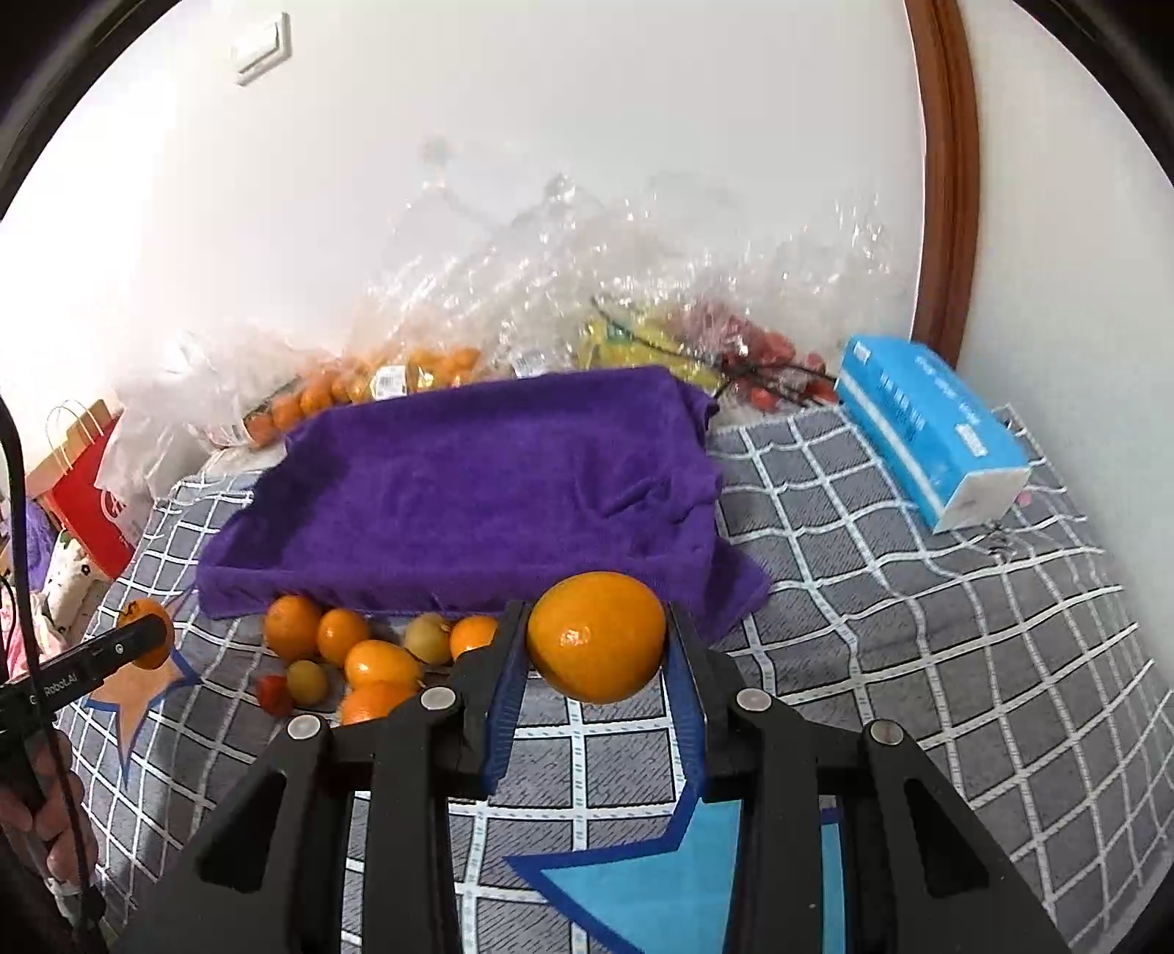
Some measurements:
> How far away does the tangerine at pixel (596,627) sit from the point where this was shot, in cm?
Approximately 10.1 cm
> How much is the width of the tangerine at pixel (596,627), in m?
Approximately 0.033 m
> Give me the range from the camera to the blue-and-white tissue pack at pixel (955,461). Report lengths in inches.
Approximately 7.9 in
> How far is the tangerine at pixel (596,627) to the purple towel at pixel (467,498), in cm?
Approximately 22.6 cm
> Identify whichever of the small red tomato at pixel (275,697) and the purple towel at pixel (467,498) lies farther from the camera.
The purple towel
